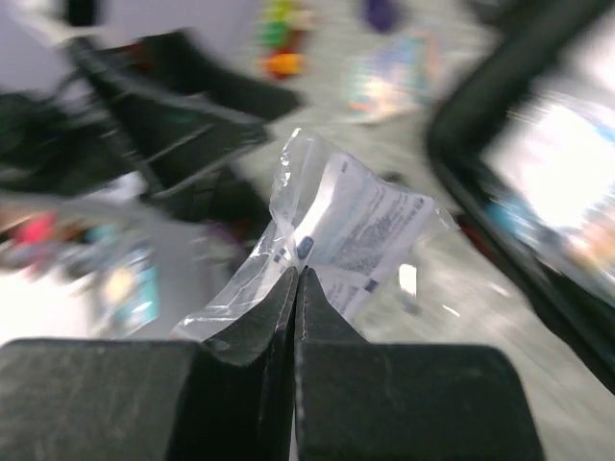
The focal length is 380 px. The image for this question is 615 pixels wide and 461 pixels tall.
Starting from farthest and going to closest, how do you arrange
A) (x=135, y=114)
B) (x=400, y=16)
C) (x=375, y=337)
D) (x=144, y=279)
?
(x=144, y=279) > (x=400, y=16) > (x=375, y=337) > (x=135, y=114)

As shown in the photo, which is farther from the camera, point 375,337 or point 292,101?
point 375,337

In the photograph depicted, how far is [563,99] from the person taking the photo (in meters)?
0.288

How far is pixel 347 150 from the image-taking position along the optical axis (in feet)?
1.477

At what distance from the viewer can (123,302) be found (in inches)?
30.67

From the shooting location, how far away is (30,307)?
0.931m

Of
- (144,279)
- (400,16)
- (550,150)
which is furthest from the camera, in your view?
(144,279)

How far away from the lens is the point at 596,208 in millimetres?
258

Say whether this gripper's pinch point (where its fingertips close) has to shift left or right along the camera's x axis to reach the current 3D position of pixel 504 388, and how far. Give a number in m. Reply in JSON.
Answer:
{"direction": "right", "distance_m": 0.021}

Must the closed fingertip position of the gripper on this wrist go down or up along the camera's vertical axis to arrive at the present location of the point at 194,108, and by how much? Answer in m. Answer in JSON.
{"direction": "up", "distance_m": 0.090}

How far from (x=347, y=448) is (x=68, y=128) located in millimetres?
318

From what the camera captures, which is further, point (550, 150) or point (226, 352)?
point (550, 150)

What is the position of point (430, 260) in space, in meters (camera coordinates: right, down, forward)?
(0.110, 0.031, 0.358)

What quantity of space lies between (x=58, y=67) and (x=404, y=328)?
632 millimetres

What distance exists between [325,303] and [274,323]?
1.9 centimetres

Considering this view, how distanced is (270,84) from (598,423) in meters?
0.346

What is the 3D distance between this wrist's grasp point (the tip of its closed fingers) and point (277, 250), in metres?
0.015

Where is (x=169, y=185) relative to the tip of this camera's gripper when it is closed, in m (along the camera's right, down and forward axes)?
(-0.087, -0.046, 0.090)

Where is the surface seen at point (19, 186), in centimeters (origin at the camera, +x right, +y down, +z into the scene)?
(-21.9, -3.1, 27.8)

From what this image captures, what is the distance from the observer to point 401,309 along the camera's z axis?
0.371m

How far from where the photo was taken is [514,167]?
0.989 feet

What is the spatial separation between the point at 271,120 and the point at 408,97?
166 mm

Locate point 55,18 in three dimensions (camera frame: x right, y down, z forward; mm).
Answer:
(-164, -133, 236)

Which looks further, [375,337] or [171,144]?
[375,337]

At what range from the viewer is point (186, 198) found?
18.42 inches

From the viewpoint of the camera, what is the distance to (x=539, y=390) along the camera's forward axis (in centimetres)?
28.4

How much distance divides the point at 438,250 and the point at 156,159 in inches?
10.04
